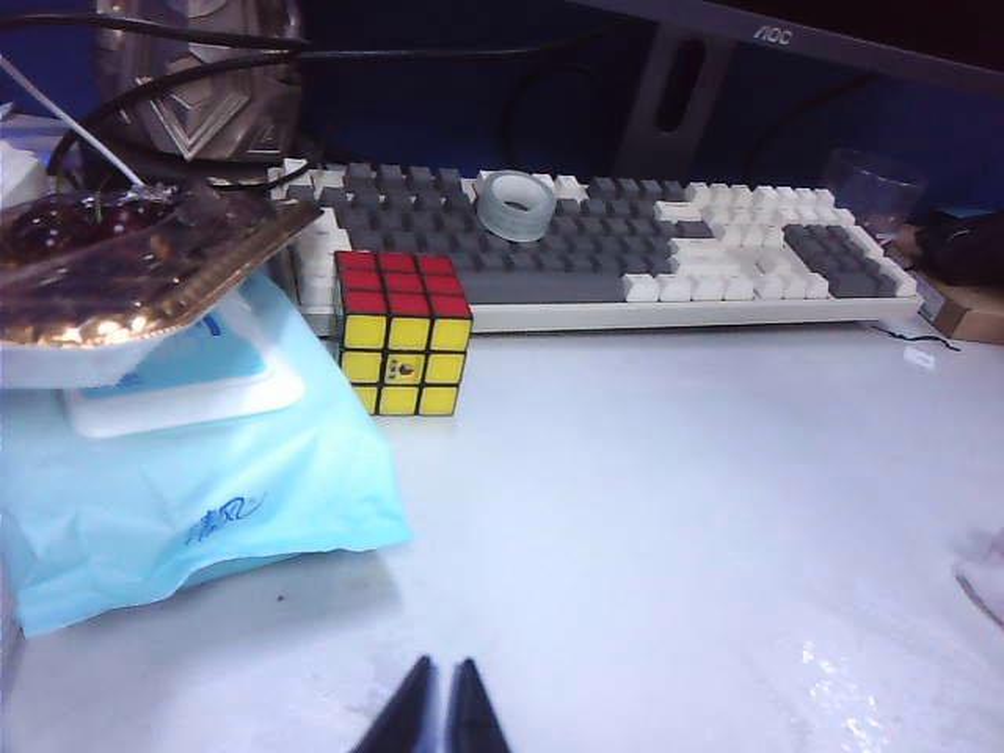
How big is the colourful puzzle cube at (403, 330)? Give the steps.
Real size ≈ 7.6 cm
Edges: (403, 253), (403, 414)
Apparent size = 414 − 253 = 161 px
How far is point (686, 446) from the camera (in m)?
0.366
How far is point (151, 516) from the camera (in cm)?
21.7
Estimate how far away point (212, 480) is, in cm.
23.2
